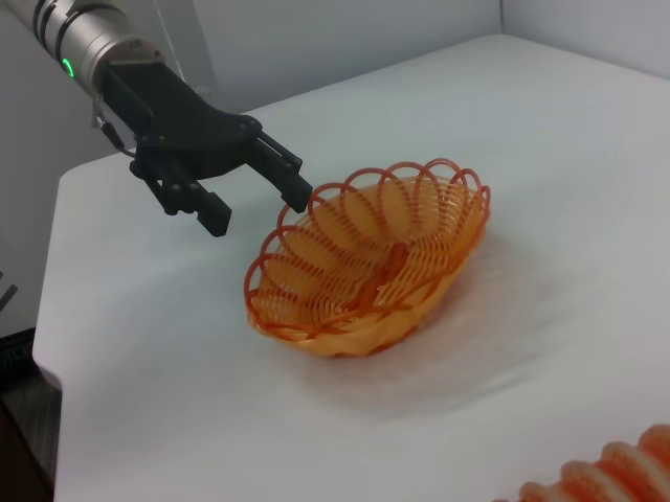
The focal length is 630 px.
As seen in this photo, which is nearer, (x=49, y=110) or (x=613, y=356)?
(x=613, y=356)

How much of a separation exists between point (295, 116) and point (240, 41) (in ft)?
0.496

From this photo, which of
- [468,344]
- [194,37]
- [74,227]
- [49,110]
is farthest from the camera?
[49,110]

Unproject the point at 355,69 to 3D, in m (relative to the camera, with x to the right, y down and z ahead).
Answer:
(0.019, -0.258, 0.893)

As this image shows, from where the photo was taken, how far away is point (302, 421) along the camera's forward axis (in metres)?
0.339

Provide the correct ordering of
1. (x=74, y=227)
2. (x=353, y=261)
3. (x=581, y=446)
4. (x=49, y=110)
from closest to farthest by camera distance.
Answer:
(x=581, y=446), (x=353, y=261), (x=74, y=227), (x=49, y=110)

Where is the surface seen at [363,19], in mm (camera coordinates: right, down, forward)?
(29, -315, 860)

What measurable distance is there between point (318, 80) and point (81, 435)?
63.7cm

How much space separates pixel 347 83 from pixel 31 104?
2.321 feet

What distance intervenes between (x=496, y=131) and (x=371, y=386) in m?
0.347

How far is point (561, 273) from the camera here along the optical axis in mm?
402

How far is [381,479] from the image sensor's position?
296 millimetres

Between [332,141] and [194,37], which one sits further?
[194,37]

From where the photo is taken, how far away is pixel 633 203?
450 millimetres

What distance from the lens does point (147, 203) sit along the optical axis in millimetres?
644

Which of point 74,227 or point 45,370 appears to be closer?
point 45,370

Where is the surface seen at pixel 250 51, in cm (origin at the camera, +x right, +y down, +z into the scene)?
(-12.2, -26.9, 85.1)

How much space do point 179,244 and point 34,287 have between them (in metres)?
1.093

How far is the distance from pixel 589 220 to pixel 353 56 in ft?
1.737

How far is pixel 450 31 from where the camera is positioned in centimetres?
89.7

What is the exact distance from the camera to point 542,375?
334mm

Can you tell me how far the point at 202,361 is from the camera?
0.404m

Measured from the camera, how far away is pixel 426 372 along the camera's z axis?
354 millimetres
